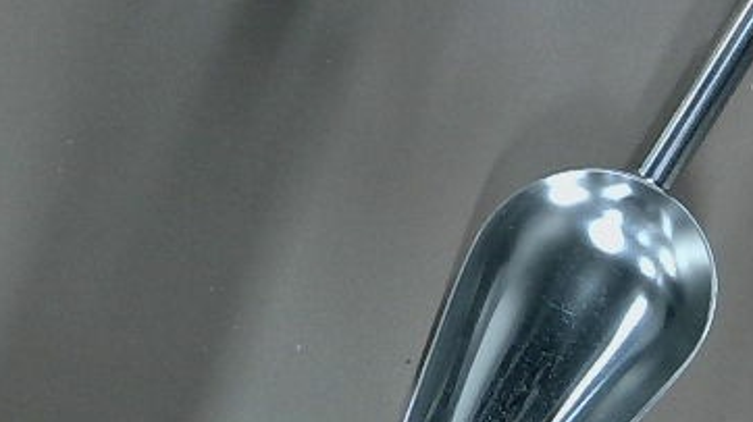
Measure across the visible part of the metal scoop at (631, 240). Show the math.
True size ≈ 8.1 cm
Edge pixels: (552, 175), (712, 308)
Size in pixels = √((712 − 552)² + (308 − 175)²) = 208 px
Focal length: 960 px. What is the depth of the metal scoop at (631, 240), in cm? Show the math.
Distance from the camera = focal length × true size / size in pixels = 960 × 8.1 / 208 = 37.4 cm
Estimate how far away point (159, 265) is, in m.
0.39
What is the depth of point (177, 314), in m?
0.39
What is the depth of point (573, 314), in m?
0.39
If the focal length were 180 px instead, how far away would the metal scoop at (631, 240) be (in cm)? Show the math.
Distance from the camera = focal length × true size / size in pixels = 180 × 8.1 / 208 = 7.0 cm
